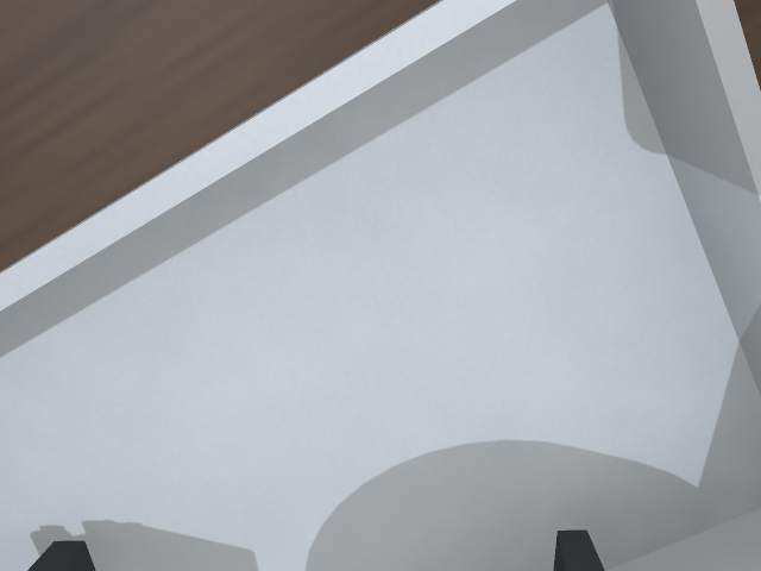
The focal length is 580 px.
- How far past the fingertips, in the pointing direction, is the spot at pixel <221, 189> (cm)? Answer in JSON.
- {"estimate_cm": 0.5}
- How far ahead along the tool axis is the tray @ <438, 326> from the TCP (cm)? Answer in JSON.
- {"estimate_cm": 0.7}
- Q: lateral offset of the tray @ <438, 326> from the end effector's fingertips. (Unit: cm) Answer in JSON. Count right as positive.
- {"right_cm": 2.4}
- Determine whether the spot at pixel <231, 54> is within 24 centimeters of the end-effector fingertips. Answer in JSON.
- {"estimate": true}
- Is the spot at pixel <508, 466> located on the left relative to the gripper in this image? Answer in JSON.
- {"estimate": false}
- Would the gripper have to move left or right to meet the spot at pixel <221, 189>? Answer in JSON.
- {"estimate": "left"}
